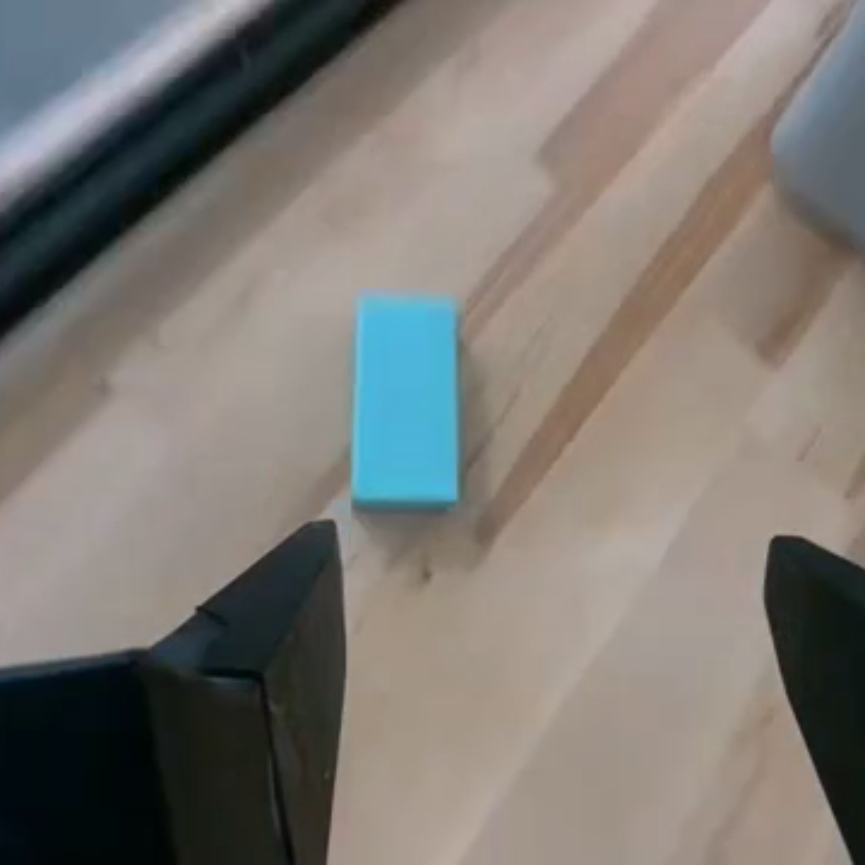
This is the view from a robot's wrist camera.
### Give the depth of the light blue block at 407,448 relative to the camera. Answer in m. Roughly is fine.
0.21

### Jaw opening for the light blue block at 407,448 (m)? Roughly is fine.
0.03

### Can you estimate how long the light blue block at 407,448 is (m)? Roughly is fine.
0.06

